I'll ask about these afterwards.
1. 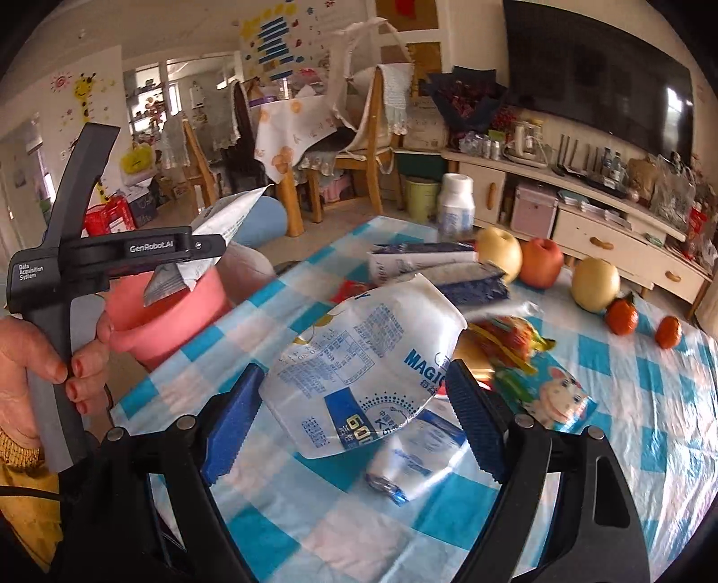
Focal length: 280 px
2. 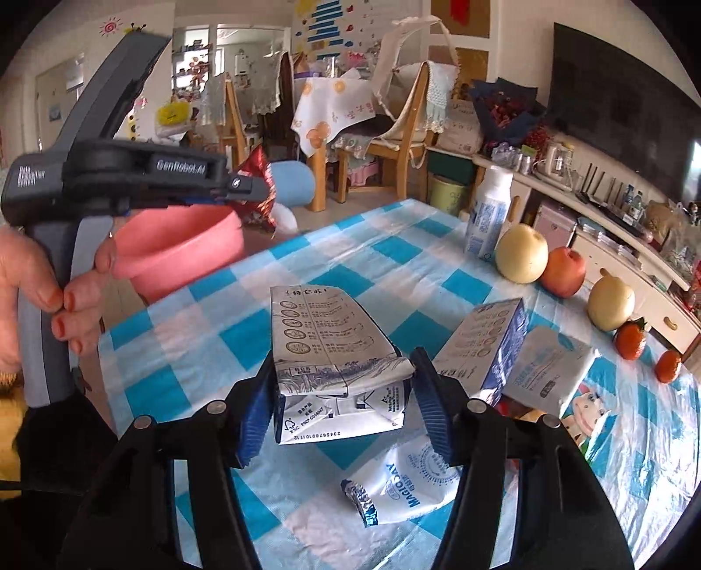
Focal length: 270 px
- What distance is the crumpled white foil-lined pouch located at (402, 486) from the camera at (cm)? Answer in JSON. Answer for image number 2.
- {"answer_cm": 12.5}
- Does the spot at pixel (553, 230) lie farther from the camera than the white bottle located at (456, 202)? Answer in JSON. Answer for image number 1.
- {"answer": true}
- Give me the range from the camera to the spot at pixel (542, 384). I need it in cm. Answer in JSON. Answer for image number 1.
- {"answer_cm": 20.0}
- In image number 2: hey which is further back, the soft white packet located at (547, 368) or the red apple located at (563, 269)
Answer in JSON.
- {"answer": "red apple"}
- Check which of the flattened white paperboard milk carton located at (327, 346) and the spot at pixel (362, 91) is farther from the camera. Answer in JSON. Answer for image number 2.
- {"answer": "spot at pixel (362, 91)"}
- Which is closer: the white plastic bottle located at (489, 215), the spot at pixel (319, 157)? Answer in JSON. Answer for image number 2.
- {"answer": "white plastic bottle located at (489, 215)"}
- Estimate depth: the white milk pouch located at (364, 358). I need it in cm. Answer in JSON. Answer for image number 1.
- {"answer_cm": 11.1}
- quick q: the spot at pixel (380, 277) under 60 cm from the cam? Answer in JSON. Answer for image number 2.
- {"answer": true}
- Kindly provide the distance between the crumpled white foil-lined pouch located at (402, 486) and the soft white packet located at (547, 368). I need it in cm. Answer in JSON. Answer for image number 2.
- {"answer_cm": 15.0}
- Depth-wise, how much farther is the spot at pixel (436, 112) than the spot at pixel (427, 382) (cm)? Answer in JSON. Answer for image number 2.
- {"answer_cm": 102.0}
